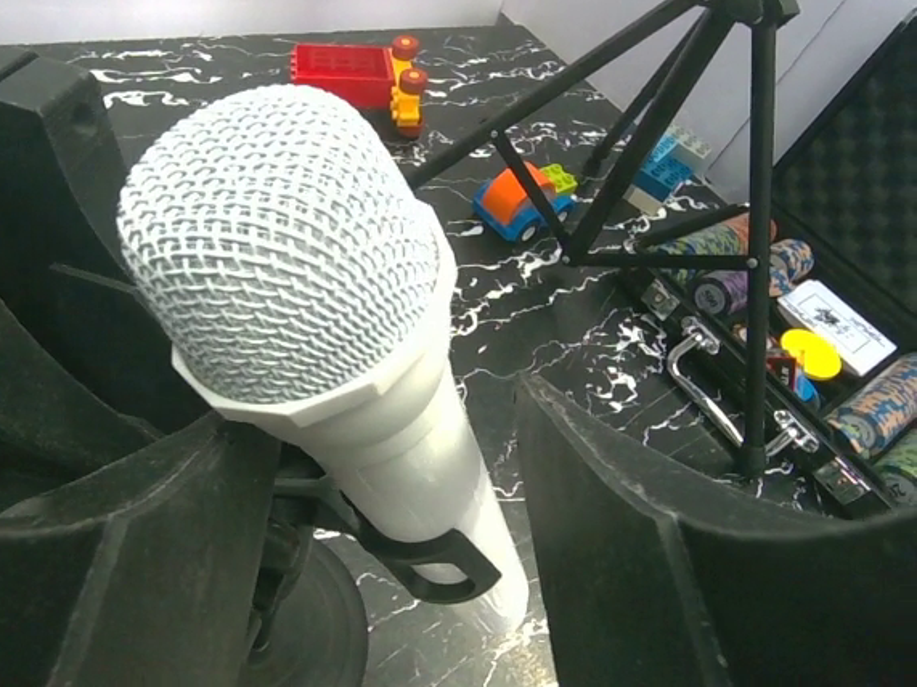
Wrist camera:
hmm, the white microphone seen at (x=294, y=270)... left of my hand or right?
A) left
B) right
Answer:
A)
Measure the sideways offset of the stand leg seen at (x=762, y=100) from the jaws.
A) 8.6 in left
B) 8.6 in right
Answer:
B)
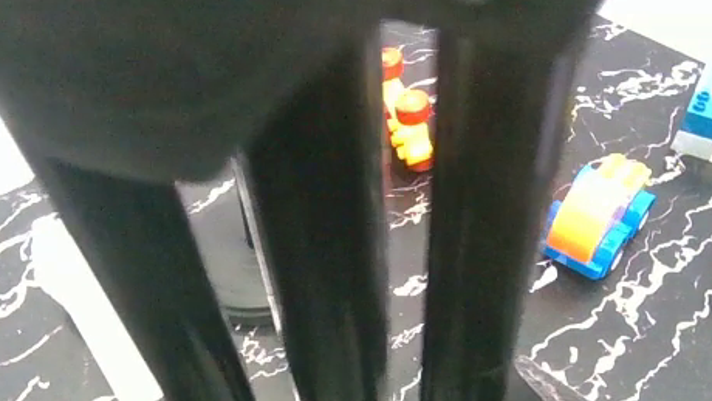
hmm, the plastic toy car seen at (x=604, y=209)... left of my hand or right?
A) left
B) right
Answer:
B)
